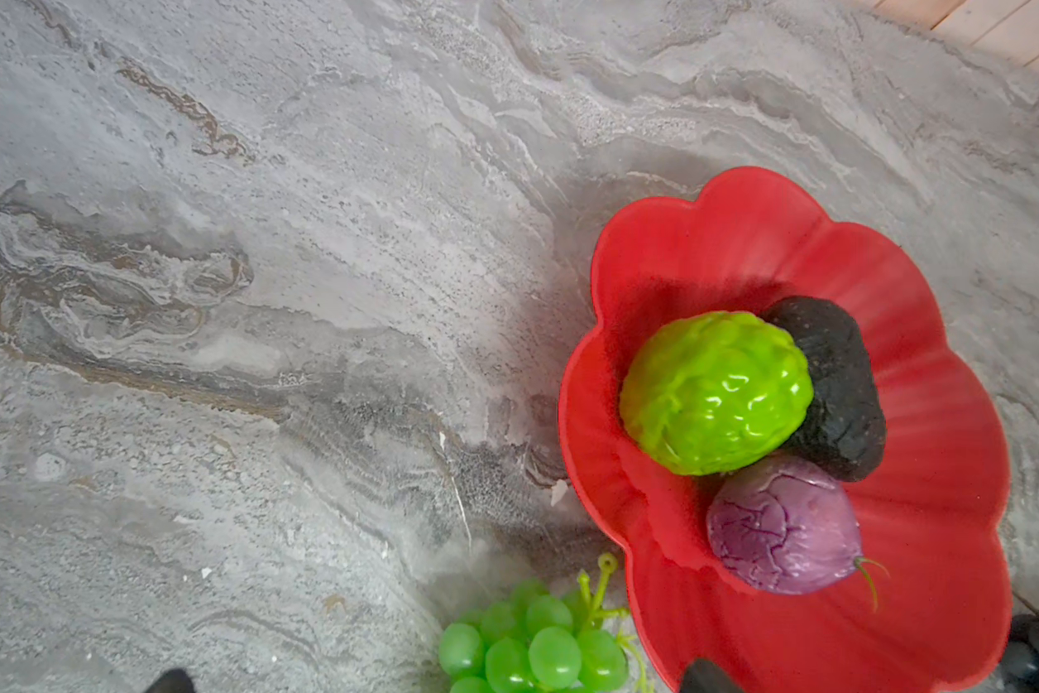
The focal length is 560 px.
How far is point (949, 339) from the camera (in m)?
0.375
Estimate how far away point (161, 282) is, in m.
0.242
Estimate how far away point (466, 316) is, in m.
0.278
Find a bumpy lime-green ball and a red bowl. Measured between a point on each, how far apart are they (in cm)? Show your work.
Bumpy lime-green ball: at (714, 395), depth ≈ 23.2 cm
Red bowl: at (846, 667), depth ≈ 25.4 cm
Difference across the image ≈ 13.7 cm
Depth difference = 25.4 - 23.2 = 2.2 cm
Distance = sqrt(difference across the image^2 + depth difference^2) = sqrt(13.7^2 + 2.2^2) = 13.9 cm
